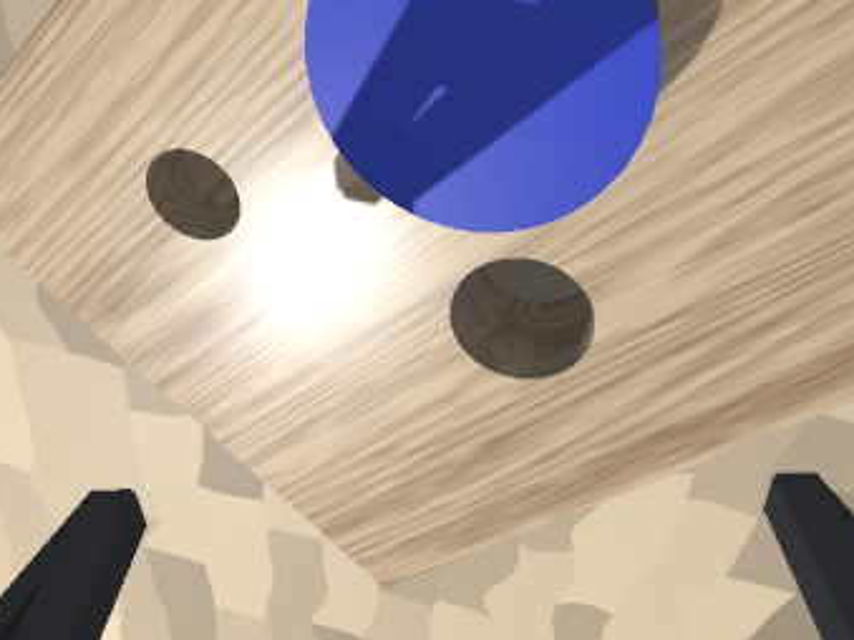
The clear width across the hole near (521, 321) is 2.6 centimeters.
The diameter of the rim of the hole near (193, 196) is 1.7 centimeters.
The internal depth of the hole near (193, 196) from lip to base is 1.4 centimeters.
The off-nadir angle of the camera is 37 deg.
